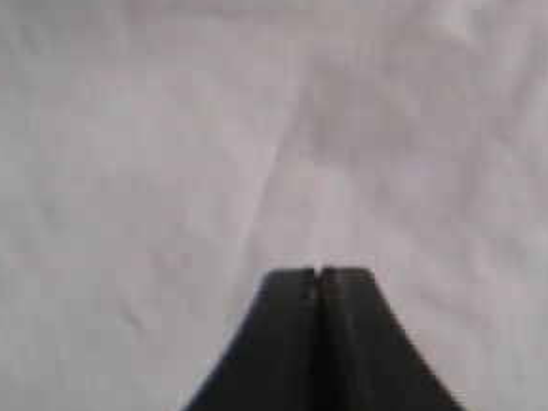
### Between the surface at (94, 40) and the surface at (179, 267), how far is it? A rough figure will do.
5cm

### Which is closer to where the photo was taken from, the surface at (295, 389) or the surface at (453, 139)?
The surface at (295, 389)

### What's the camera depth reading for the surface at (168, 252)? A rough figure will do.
18cm

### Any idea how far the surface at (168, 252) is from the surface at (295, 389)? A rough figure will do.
10cm

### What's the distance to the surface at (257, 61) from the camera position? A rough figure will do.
19cm

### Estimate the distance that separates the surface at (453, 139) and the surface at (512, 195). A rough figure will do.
2cm

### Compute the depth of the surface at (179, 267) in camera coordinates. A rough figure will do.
18cm

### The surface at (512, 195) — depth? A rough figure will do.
20cm

